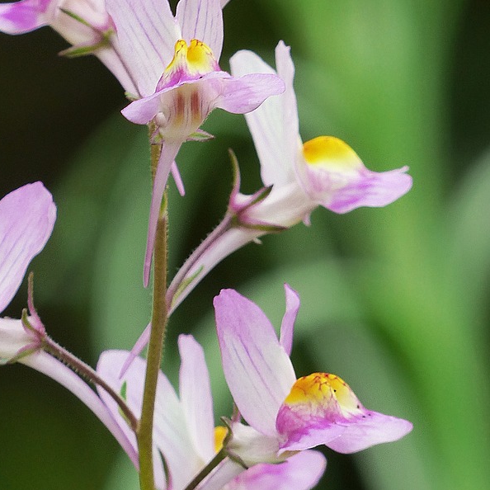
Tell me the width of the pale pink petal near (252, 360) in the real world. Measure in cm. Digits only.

0.5

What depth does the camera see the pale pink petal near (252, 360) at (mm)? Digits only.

131

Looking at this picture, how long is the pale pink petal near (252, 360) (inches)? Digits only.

0.5

